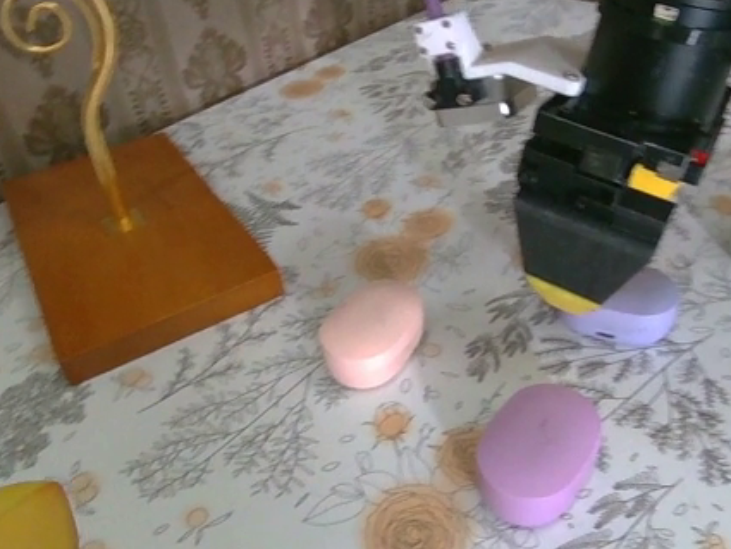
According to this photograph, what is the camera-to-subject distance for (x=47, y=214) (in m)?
0.439

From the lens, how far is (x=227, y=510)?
0.278 metres

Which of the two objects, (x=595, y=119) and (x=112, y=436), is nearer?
(x=595, y=119)

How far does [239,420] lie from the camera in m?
0.314

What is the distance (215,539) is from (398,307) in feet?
0.425

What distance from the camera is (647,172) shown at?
0.249m

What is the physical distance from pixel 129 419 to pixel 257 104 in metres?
0.340

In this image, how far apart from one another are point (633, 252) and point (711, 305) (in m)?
0.116

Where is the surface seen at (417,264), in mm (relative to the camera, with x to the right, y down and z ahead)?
(30, -6, 392)

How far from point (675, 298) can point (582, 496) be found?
0.370ft

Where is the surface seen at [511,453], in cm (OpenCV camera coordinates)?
(5.6, 6.8, 25.4)

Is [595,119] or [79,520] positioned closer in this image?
[595,119]

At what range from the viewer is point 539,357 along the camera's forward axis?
325mm

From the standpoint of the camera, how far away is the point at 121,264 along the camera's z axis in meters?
0.389

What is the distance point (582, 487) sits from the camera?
0.843 ft

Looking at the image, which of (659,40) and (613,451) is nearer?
(659,40)

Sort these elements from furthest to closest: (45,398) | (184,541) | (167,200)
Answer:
(167,200)
(45,398)
(184,541)

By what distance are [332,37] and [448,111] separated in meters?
0.415

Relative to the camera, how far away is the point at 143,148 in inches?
19.56

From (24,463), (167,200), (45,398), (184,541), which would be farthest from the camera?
(167,200)

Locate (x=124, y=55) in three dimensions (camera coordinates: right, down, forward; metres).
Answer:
(-0.190, -0.173, 0.533)

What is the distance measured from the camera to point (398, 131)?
1.708 ft

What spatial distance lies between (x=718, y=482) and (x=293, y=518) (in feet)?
0.563
